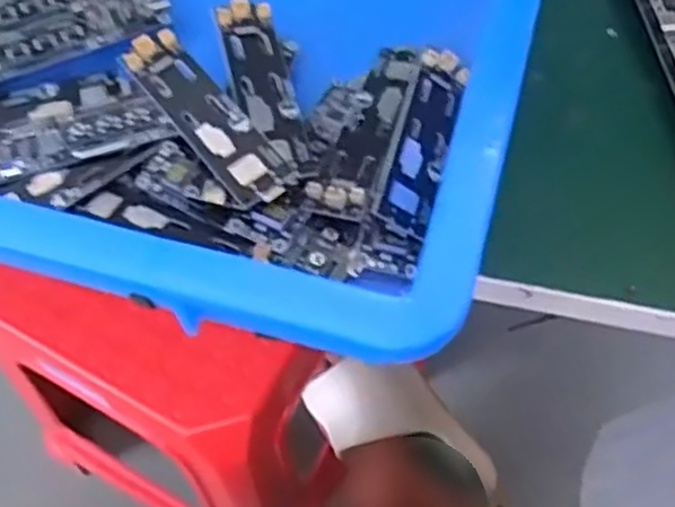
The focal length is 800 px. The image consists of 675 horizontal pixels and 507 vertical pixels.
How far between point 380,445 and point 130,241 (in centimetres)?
59.5

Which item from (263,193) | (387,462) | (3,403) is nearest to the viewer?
(263,193)

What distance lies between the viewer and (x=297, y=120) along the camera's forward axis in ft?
1.03

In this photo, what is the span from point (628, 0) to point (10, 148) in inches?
10.79

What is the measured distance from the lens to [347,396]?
2.601 feet

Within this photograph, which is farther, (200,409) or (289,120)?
(200,409)

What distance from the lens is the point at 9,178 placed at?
315mm

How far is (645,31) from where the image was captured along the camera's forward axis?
35.1cm

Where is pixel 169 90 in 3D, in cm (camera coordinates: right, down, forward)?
(-6.6, -6.4, 31.4)

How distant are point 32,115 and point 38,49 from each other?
32 millimetres

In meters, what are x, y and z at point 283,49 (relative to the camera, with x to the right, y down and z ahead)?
(-0.023, -0.087, 0.340)

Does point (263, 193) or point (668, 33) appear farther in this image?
point (668, 33)

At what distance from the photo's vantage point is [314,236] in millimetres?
302

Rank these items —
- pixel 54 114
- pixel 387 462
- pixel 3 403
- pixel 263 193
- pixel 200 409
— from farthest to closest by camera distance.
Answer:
pixel 3 403 → pixel 387 462 → pixel 200 409 → pixel 54 114 → pixel 263 193

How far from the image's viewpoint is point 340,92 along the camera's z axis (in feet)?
1.11

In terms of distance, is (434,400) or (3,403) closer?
(434,400)

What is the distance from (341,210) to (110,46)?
0.423 ft

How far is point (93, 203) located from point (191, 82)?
61 mm

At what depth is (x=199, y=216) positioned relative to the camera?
30.5 centimetres

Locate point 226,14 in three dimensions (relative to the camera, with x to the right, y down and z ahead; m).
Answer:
(-0.046, -0.100, 0.334)

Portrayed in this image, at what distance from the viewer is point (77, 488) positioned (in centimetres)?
101.7

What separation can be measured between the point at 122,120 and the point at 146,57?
27mm

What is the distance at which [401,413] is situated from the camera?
0.79 metres
